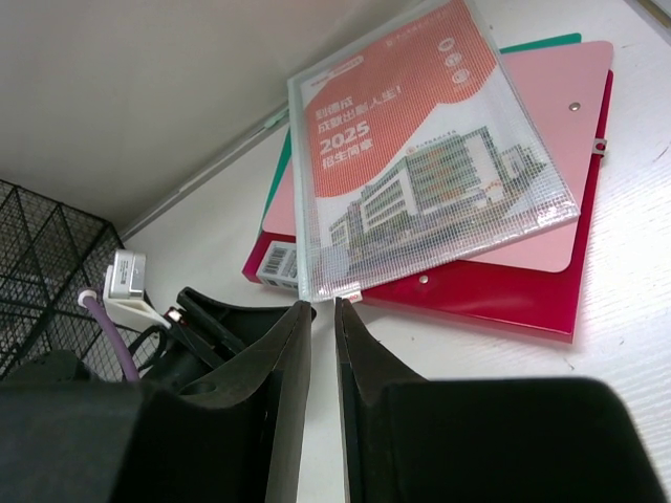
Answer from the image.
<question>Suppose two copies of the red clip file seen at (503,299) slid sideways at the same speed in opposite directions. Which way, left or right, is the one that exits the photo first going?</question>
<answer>right</answer>
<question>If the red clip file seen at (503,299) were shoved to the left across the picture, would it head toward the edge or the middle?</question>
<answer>the middle</answer>
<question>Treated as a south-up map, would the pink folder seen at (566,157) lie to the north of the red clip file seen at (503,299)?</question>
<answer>no</answer>
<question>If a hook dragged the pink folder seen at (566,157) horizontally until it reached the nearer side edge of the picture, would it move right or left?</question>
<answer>right</answer>
